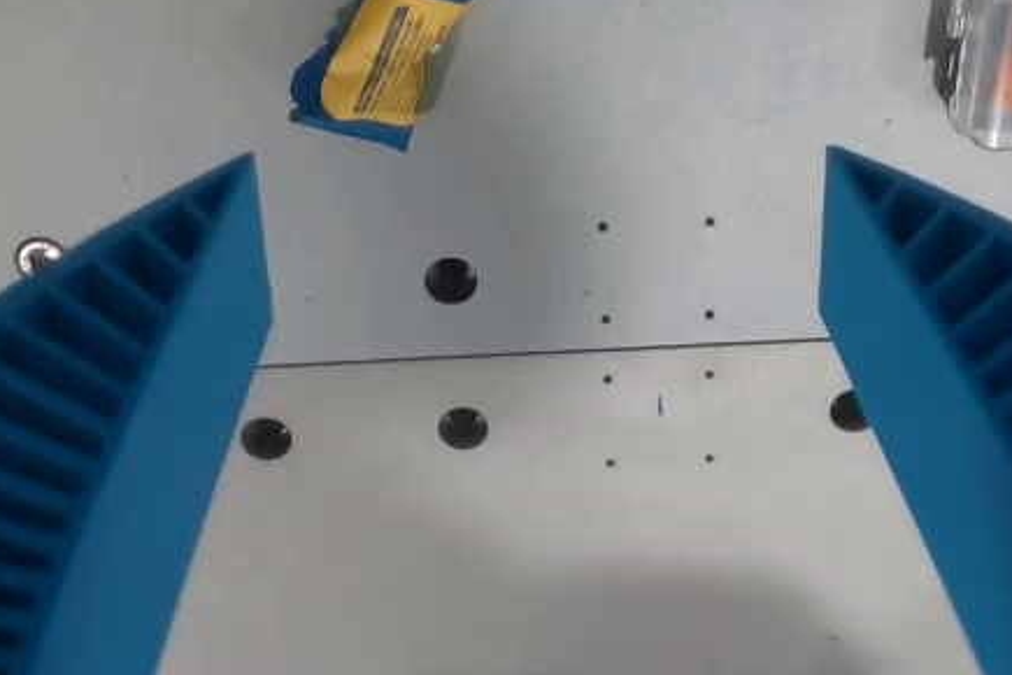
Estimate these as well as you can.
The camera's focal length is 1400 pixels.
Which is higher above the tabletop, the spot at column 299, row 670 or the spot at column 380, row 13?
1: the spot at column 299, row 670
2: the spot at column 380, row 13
2

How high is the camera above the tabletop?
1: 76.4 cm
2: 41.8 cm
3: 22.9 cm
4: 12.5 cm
2

